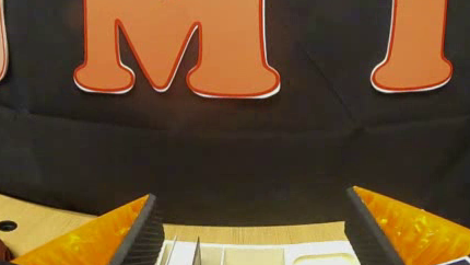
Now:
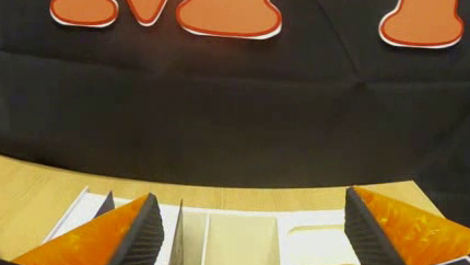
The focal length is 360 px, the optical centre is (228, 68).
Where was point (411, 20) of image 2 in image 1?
[400, 67]
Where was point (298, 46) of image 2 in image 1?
[298, 101]
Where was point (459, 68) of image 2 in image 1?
[453, 104]
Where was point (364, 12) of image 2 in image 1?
[355, 65]
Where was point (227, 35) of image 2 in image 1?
[233, 96]
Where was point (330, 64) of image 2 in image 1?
[329, 114]
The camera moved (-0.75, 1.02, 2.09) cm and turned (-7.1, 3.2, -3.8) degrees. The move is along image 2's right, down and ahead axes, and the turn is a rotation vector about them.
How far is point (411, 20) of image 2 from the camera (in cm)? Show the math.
Match in image 1: (400, 67)
Lens distortion: too large to triangulate
Depth ≈ 16.1 cm
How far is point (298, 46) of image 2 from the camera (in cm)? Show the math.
Match in image 1: (298, 101)
Lens distortion: too large to triangulate
Depth ≈ 17.1 cm
